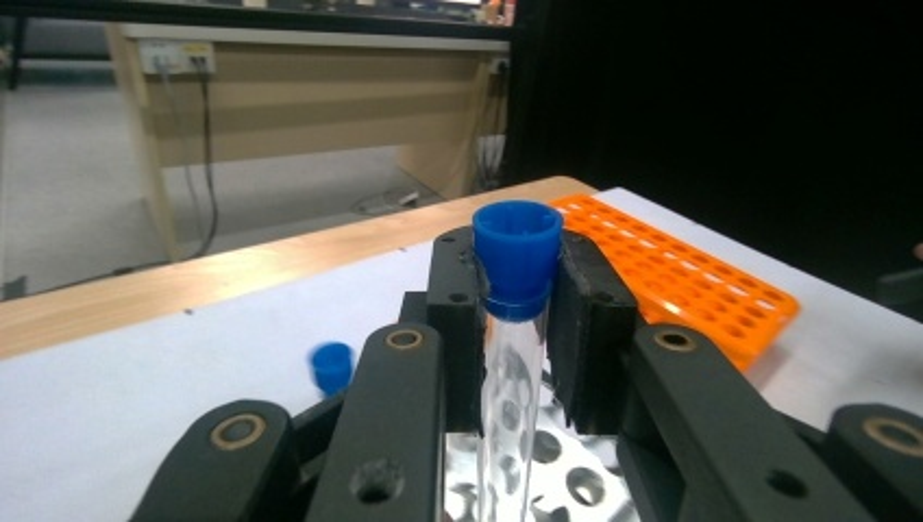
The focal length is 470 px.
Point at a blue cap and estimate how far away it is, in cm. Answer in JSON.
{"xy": [523, 222], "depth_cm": 11.2}
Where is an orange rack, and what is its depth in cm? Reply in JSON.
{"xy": [693, 292], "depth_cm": 39.8}
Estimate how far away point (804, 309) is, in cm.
48.9
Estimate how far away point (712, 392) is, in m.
0.06
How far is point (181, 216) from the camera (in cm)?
148.9
